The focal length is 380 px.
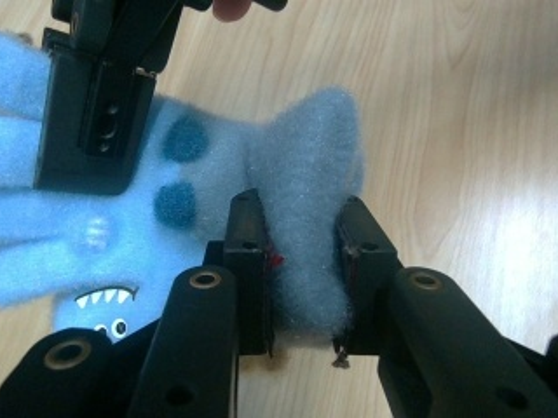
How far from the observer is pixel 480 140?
0.225m

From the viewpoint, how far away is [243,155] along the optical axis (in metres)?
0.104

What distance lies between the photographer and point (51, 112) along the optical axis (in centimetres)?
8.9

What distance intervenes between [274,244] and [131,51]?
0.181ft

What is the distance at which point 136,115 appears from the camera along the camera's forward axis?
0.325 ft

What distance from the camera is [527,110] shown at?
227 millimetres

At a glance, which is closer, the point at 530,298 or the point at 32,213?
the point at 32,213

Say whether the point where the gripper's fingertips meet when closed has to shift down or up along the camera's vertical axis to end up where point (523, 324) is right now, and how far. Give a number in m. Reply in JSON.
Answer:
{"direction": "down", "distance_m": 0.048}

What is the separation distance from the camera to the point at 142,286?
0.101 meters

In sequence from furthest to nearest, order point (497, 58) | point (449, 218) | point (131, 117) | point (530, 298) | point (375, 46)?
point (375, 46) > point (497, 58) > point (449, 218) > point (530, 298) > point (131, 117)

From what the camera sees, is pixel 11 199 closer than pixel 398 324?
No

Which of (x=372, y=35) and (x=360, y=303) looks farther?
(x=372, y=35)

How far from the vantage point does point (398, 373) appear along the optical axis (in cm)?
6.9

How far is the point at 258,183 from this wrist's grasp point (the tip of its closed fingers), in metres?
0.024

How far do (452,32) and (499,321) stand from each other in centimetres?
18.5

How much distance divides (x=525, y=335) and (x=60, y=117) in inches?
8.38

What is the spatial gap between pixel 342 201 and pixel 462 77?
0.199 meters

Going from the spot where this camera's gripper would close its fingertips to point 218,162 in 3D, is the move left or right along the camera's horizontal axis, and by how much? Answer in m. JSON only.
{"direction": "left", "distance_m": 0.020}

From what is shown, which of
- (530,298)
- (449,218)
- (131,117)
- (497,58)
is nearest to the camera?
(131,117)

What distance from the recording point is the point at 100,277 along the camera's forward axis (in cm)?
10.4

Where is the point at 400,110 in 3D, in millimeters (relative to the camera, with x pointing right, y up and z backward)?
(76, 62, -243)

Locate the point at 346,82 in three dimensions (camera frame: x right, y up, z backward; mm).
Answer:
(45, 85, -258)

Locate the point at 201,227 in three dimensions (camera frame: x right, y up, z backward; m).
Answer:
(-0.020, -0.005, -0.098)

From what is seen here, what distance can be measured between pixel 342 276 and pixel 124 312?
61 millimetres

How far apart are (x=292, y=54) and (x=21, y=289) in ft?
0.763

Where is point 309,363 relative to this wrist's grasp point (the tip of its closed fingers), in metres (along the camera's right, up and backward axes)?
(0.013, -0.073, -0.085)

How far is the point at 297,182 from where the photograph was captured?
0.089 meters
